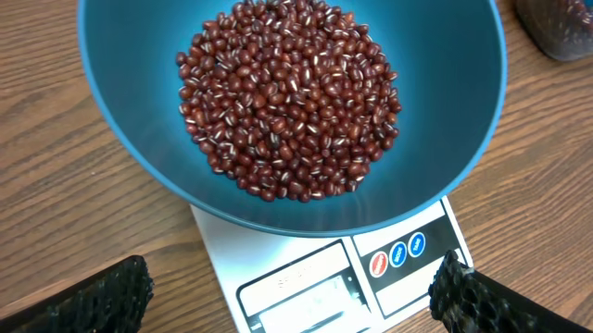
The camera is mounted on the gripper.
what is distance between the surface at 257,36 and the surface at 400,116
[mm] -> 93 mm
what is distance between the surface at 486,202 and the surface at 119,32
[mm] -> 252 mm
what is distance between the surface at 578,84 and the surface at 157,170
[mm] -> 351 mm
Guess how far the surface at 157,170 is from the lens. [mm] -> 95 mm
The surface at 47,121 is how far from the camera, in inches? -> 7.4 in
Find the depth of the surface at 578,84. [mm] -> 268 mm
